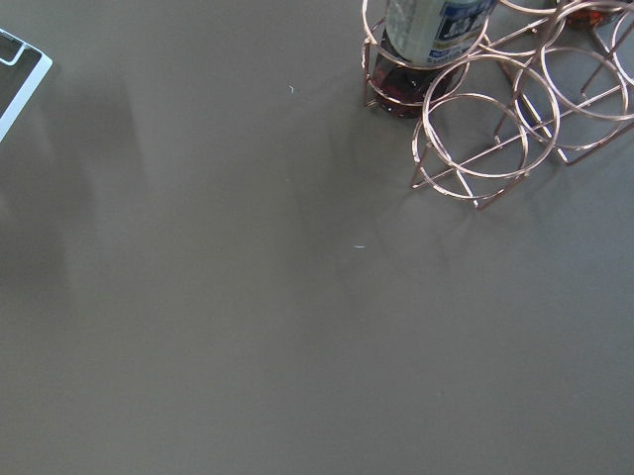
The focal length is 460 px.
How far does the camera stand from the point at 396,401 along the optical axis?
0.39 m

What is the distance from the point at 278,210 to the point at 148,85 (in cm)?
17.9

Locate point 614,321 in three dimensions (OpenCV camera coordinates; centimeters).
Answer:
(24.8, 6.8, 38.3)

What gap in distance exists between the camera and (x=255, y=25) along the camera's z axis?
0.45 meters

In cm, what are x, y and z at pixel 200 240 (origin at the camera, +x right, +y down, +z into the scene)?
(-10.6, 0.1, 41.8)

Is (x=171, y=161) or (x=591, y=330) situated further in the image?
(x=171, y=161)

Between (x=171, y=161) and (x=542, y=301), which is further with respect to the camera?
(x=171, y=161)

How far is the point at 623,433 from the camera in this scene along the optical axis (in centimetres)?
36.9

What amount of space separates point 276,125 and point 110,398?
0.939ft

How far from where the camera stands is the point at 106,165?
43.5 cm

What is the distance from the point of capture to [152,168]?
0.43 m

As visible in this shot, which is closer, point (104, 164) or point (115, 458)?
point (115, 458)

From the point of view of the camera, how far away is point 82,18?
0.46 meters

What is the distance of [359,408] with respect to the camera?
387mm

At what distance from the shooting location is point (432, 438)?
1.245 feet

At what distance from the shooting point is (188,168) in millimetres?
429

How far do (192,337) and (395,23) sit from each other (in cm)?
29.8

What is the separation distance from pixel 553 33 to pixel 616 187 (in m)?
0.15

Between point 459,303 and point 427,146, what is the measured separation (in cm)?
14.0

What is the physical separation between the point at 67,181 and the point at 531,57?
44.5 centimetres

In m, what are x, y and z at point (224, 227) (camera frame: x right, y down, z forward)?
(-0.085, -0.012, 0.418)
